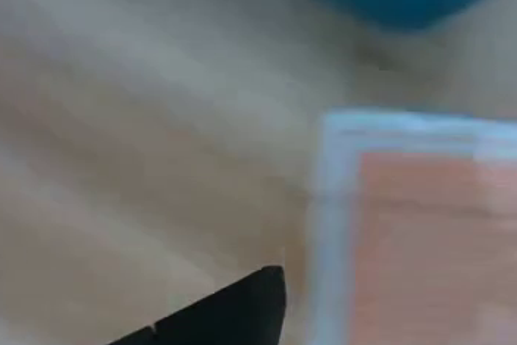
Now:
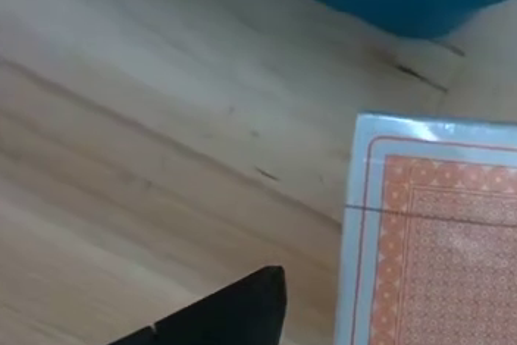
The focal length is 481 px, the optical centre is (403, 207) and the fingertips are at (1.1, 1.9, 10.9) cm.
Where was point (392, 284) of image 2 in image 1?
[361, 271]
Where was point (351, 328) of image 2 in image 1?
[328, 306]
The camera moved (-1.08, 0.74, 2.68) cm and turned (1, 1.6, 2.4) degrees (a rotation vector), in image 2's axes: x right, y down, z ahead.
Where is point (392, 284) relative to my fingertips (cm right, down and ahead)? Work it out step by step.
Match in image 1: (361, 271)
Lens distortion: small
Corrected for the turn = (361, 271) rotated by (-1, -1.6, -2.4) degrees = (350, 282)
Disparity in x = 350 − 392 = -42 px
Pixels from centre = 350 − 403 = -53 px
Depth = (focal length × move right − pixels from centre × move ahead) / disparity = (481 × (-1.08) − (-53) × 2.68) / (-42) = (-519.48 − (-142.04)) / (-42) = -377.44 / (-42) = 9.0 cm
Right of the camera = (x − centre x) × depth / focal length = (392 − 403) × 9.0 / 481 = -0.2 cm
Down from the camera = (y − centre y) × depth / focal length = (284 − 207) × 9.0 / 481 = 1.4 cm
Offset = (right, down, depth) − fingertips = (-0.2, 1.4, 9.0) − (1.1, 1.9, 10.9) = (-1.3, -0.5, -1.9) cm
Between the fingers? maybe
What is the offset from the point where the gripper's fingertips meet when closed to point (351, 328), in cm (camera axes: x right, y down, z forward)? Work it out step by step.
Match in image 1: (328, 306)
Lens distortion: small
Corrected for the turn = (328, 306) rotated by (-1, -1.6, -2.4) degrees = (318, 319)
Disparity in x = 318 − 351 = -33 px
Pixels from centre = 318 − 403 = -85 px
Depth = (focal length × move right − pixels from centre × move ahead) / disparity = (481 × (-1.08) − (-85) × 2.68) / (-33) = (-519.48 − (-227.8)) / (-33) = -291.68 / (-33) = 8.8 cm
Right of the camera = (x − centre x) × depth / focal length = (351 − 403) × 8.8 / 481 = -1.0 cm
Down from the camera = (y − centre y) × depth / focal length = (328 − 207) × 8.8 / 481 = 2.2 cm
Offset = (right, down, depth) − fingertips = (-1.0, 2.2, 8.8) − (1.1, 1.9, 10.9) = (-2.1, 0.3, -2.1) cm
Between the fingers? maybe
